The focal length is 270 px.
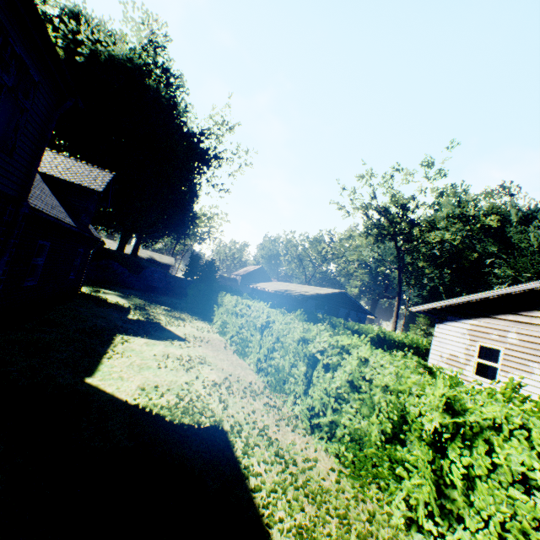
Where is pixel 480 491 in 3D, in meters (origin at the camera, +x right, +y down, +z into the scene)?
(2.68, 2.82, 3.44)

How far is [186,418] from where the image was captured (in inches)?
217

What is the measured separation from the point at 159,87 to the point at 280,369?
126ft

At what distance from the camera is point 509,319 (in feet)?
37.8

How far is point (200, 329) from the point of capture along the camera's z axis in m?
15.2

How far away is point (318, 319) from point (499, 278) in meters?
45.3

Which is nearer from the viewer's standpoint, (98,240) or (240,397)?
(240,397)

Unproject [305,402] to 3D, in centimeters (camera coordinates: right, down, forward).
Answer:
(85, 317, 644)

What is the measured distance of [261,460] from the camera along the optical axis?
468 cm

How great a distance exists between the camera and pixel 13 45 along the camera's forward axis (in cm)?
540

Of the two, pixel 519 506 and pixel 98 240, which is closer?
pixel 519 506

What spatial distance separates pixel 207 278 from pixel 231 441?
84.0ft

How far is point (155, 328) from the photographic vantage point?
12688 mm

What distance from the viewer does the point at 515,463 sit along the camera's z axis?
3170 mm

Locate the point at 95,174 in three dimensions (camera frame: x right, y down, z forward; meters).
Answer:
(-8.99, -4.94, 13.94)

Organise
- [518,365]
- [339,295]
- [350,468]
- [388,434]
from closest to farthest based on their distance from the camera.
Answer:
[388,434]
[350,468]
[518,365]
[339,295]

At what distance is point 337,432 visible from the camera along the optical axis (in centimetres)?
550

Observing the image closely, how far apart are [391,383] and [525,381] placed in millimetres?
9852

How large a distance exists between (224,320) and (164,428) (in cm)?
973

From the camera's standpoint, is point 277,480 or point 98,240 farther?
point 98,240

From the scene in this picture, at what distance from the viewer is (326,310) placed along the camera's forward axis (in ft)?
114

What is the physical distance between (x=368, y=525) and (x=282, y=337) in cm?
528

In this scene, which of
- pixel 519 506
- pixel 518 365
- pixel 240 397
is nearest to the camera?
pixel 519 506
